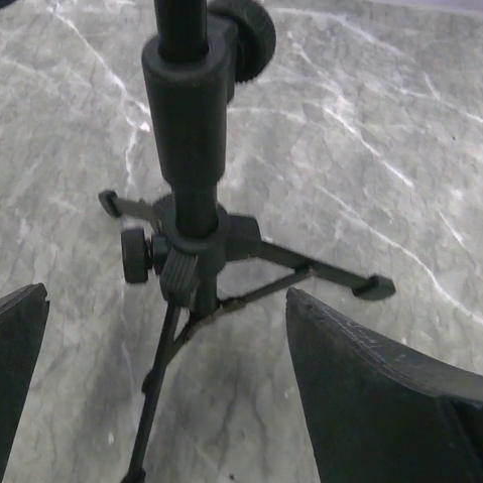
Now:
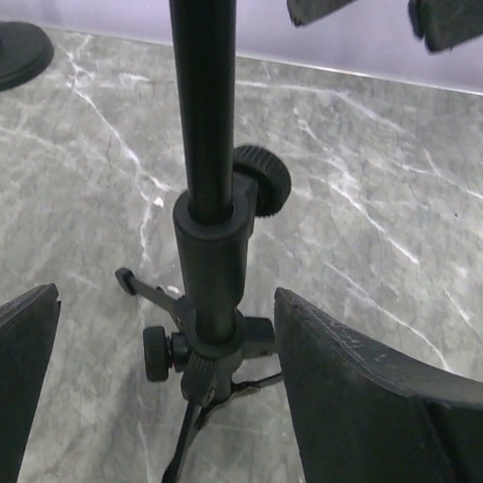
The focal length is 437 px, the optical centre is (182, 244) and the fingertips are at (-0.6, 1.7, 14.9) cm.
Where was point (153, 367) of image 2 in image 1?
[132, 265]
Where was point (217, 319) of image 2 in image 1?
[196, 202]
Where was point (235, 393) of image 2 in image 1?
[220, 309]
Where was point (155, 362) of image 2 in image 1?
[134, 261]
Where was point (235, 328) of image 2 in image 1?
[217, 221]
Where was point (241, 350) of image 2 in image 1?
[224, 248]
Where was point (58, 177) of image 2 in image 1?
[40, 104]
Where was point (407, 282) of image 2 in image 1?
[401, 205]
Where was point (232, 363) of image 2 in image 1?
[214, 263]
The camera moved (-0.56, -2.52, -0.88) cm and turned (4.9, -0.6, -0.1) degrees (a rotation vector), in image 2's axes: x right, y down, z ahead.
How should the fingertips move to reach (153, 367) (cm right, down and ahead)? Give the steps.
In image 1: (132, 265)
Lens distortion: small
Without the rotation = (132, 265) rotated by (-4.9, 0.6, 0.1) degrees = (136, 303)
Parallax in y = 303 - 367 = -64 px
Pixels from centre = 303 - 244 = 59 px
Depth = (focal length · move down - pixels from centre · move ahead) / parallax = (437 · (-2.52) - 59 · (-0.88)) / (-64) = (-1101.24 - (-51.92)) / (-64) = -1049.32 / (-64) = 16.4 cm
Right of the camera = (x - centre x) · depth / focal length = (153 - 182) · 16.4 / 437 = -1.1 cm
Down from the camera = (y - centre y) · depth / focal length = (367 - 244) · 16.4 / 437 = 4.6 cm
Offset = (right, down, depth) - fingertips = (-1.1, 4.6, 16.4) - (-0.6, 1.7, 14.9) = (-0.5, 2.9, 1.5) cm
Between the fingers? no
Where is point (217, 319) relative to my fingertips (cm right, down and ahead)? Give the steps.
In image 1: (196, 202)
Lens distortion: small
Without the rotation = (196, 202) rotated by (-4.9, 0.6, 0.1) degrees = (201, 240)
Parallax in y = 240 - 319 = -79 px
Pixels from centre = 240 - 244 = -4 px
Depth = (focal length · move down - pixels from centre · move ahead) / parallax = (437 · (-2.52) - (-4) · (-0.88)) / (-79) = (-1101.24 - 3.52) / (-79) = -1104.76 / (-79) = 14.0 cm
Right of the camera = (x - centre x) · depth / focal length = (217 - 182) · 14.0 / 437 = 1.1 cm
Down from the camera = (y - centre y) · depth / focal length = (319 - 244) · 14.0 / 437 = 2.4 cm
Offset = (right, down, depth) - fingertips = (1.1, 2.4, 14.0) - (-0.6, 1.7, 14.9) = (1.7, 0.7, -0.9) cm
Between the fingers? yes
